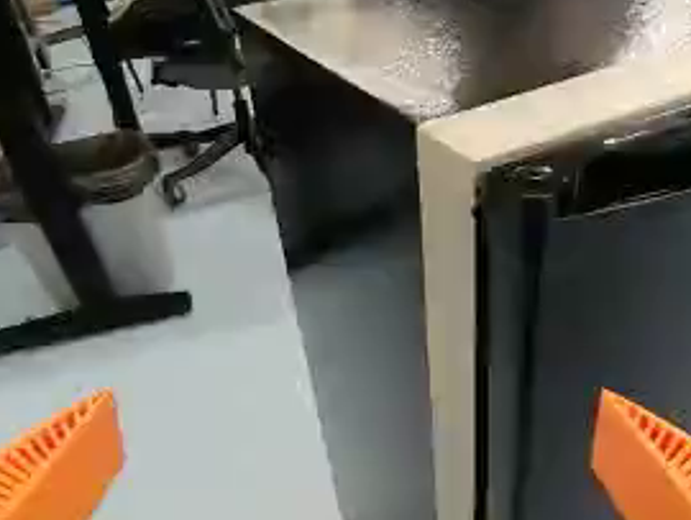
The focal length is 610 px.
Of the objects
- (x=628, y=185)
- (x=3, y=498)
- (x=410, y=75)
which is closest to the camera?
(x=3, y=498)

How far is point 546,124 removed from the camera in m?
0.261

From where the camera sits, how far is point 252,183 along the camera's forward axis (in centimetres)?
197.3

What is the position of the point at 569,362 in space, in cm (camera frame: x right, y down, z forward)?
(10.3, 4.7, 27.5)

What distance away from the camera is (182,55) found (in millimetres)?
1702

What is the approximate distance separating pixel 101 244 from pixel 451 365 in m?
1.182

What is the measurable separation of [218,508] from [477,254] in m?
0.914

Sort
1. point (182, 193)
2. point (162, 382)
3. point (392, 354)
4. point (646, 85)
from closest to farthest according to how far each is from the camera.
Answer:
point (646, 85)
point (392, 354)
point (162, 382)
point (182, 193)

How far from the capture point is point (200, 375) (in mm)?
1299

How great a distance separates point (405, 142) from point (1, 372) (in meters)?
1.387

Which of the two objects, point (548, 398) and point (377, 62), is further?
point (377, 62)

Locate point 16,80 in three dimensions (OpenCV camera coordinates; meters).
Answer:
(-0.577, -0.315, 1.095)

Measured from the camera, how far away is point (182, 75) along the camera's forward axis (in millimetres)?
1685

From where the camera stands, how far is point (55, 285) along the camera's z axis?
4.788ft

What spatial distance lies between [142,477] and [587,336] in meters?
1.021

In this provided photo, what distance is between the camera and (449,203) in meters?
0.277

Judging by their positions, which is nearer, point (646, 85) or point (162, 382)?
point (646, 85)

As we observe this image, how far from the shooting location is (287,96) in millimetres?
459

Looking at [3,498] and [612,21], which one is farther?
[612,21]

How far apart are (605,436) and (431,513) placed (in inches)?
13.18

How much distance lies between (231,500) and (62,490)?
96.9 cm

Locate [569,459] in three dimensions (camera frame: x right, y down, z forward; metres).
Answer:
(0.119, 0.106, 0.318)

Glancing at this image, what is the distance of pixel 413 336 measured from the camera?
1.242 feet
